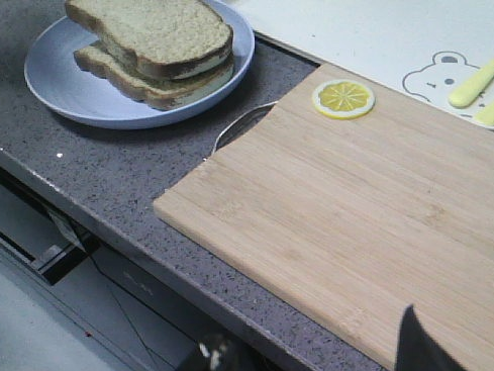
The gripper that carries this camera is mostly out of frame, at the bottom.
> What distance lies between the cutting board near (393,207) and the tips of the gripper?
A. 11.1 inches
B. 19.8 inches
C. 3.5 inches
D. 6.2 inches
A
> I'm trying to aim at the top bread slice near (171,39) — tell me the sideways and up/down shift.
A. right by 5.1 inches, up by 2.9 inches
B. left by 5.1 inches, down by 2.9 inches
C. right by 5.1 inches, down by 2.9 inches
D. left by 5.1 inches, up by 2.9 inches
D
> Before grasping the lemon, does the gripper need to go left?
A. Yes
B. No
B
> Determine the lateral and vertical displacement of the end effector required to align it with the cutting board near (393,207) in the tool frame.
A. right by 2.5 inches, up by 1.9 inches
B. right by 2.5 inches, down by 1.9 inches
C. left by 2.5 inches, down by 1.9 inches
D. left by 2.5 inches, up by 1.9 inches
B
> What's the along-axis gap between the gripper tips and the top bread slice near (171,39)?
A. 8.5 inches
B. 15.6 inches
B
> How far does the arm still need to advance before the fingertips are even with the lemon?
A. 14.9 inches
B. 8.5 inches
A
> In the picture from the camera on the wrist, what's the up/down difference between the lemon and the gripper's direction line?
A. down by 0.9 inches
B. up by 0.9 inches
B
